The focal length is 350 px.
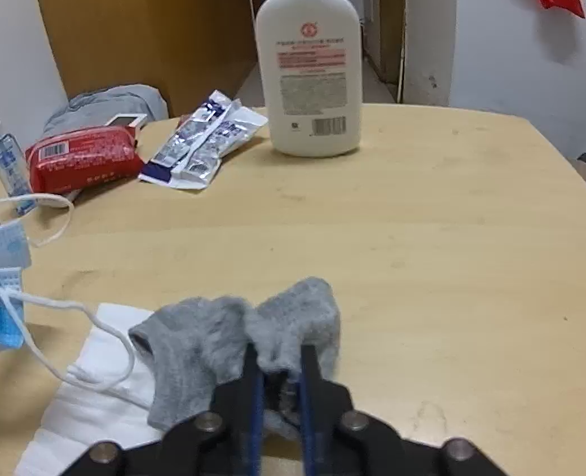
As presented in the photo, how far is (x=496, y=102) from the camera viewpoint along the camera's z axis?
126.1 cm

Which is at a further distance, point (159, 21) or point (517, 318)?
point (159, 21)

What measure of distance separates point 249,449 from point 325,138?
0.252 m

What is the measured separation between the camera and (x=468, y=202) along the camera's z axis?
0.784ft

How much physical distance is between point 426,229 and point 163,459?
0.206 meters

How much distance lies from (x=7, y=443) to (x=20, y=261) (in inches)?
4.25

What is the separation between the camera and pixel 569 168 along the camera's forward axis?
0.276 meters

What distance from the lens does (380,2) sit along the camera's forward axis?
2262mm

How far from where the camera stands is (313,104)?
261mm

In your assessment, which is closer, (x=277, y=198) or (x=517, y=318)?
(x=517, y=318)

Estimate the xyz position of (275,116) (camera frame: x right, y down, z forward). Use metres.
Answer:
(-0.014, -0.102, 0.278)

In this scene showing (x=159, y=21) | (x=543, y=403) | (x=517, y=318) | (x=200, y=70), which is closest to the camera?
(x=543, y=403)

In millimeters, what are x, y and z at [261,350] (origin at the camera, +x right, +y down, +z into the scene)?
(-10, 36, 108)

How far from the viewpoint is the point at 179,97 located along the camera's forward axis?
1603 mm

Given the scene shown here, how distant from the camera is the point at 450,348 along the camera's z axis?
0.508ft

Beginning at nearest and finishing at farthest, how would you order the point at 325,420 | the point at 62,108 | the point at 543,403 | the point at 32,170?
the point at 325,420
the point at 543,403
the point at 32,170
the point at 62,108

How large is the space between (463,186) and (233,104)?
229mm

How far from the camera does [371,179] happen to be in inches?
10.52

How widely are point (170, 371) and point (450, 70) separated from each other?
1.534m

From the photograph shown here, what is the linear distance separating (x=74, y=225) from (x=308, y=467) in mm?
286

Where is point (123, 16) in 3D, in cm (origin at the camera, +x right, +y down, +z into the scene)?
(-73.8, -102.0, 118.2)

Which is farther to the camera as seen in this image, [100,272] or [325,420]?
[100,272]

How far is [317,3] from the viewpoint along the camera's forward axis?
0.680 feet
